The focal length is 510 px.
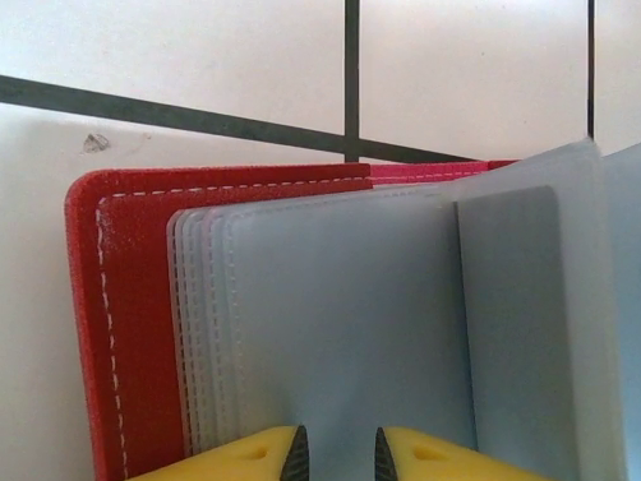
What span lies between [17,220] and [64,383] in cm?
2.6

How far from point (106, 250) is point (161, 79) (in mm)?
32

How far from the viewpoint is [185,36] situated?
0.091 meters

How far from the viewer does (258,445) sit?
0.079 metres

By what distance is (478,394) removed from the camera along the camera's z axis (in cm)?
11.2

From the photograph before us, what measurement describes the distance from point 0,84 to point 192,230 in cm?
3.4

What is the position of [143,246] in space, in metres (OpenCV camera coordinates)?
(-0.027, 0.001, 0.078)

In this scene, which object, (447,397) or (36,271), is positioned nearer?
(36,271)

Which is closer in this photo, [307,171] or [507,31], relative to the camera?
[307,171]

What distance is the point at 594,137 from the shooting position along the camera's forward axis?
0.167 metres

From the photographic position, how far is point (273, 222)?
8.8cm

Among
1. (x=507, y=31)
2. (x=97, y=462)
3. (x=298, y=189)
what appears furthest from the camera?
(x=507, y=31)

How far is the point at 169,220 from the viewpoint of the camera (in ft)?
0.264

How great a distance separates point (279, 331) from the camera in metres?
0.089

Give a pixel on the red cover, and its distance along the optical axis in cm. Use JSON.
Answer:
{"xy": [130, 313], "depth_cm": 7.7}

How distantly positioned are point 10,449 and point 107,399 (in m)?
0.016

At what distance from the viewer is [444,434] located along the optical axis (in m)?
0.111

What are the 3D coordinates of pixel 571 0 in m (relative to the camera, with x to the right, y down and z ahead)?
(0.080, -0.076, 0.162)
